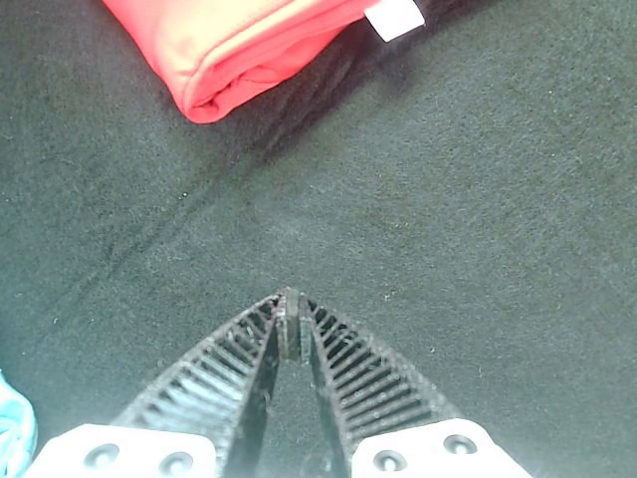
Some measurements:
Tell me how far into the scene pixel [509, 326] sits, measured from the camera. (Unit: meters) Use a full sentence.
Pixel [509, 326] appears at a camera distance of 0.155 m.

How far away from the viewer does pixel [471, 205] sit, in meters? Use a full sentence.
Pixel [471, 205] appears at a camera distance of 0.160 m.

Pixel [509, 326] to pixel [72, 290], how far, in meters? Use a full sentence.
The vector from pixel [509, 326] to pixel [72, 290] has a length of 0.173 m.

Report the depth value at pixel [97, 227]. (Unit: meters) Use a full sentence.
The estimated depth of pixel [97, 227] from the camera is 0.190 m.

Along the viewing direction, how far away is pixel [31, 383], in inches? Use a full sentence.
In this image, the depth of pixel [31, 383] is roughly 7.6 in.

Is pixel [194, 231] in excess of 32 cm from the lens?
no

